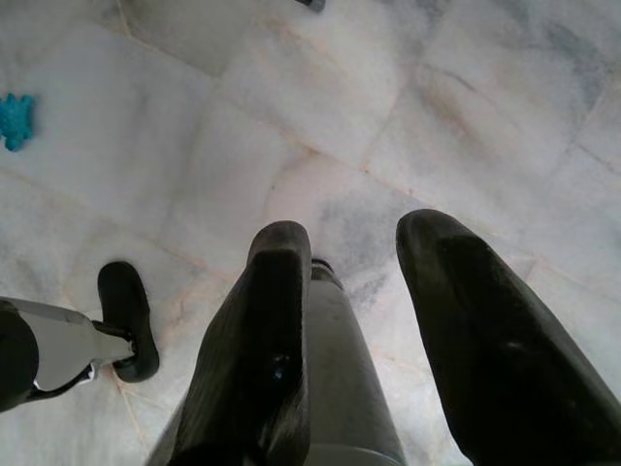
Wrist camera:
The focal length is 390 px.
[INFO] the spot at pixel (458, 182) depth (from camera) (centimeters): 62
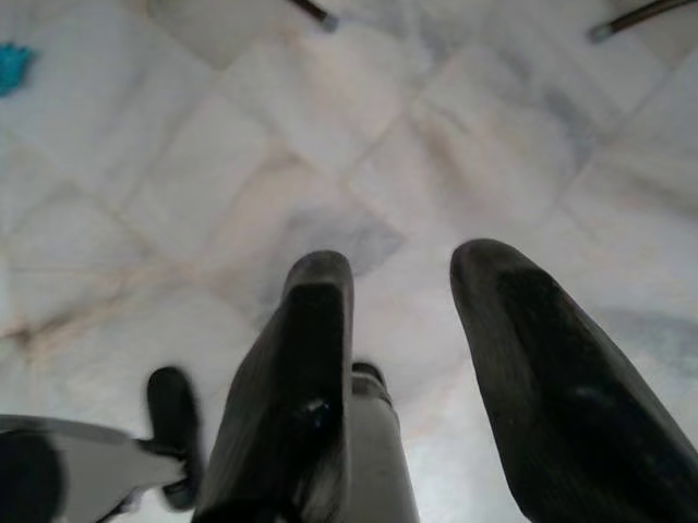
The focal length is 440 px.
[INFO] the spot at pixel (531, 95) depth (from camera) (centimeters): 71
